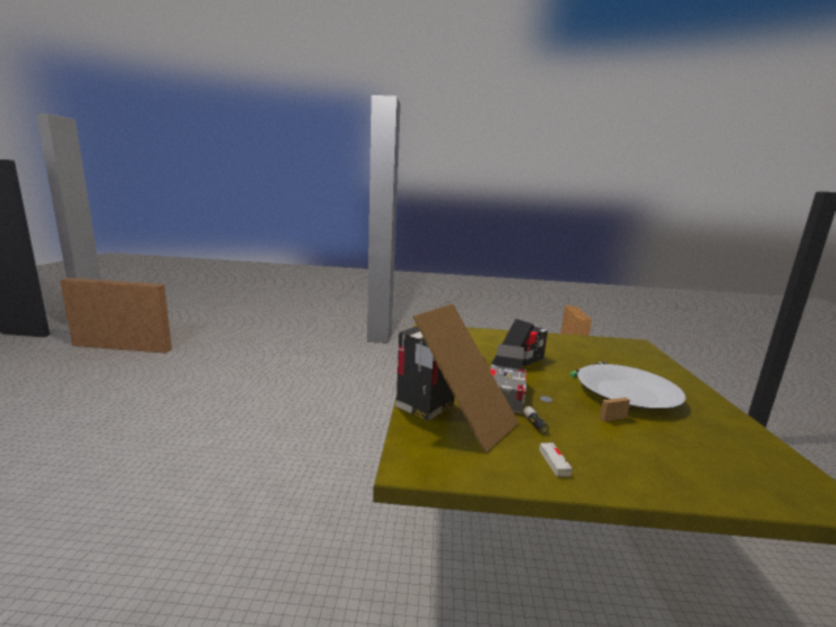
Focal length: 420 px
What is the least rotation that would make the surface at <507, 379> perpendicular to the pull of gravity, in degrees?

~0 deg

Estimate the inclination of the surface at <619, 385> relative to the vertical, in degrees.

~89 deg

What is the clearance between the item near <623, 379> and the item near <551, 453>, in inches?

~8 in

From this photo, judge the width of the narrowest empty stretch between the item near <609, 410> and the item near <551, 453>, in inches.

~6 in

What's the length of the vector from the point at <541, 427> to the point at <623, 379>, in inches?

~13 in

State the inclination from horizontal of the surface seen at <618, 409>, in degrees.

~90 deg

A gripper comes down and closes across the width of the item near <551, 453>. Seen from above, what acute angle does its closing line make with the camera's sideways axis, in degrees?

~8 deg

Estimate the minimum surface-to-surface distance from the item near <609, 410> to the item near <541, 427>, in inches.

~5 in

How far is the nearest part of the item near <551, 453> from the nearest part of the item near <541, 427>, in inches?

~2 in

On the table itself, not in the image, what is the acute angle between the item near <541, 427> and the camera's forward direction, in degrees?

~13 deg

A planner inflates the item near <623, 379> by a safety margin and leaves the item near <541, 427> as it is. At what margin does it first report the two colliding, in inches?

~6 in

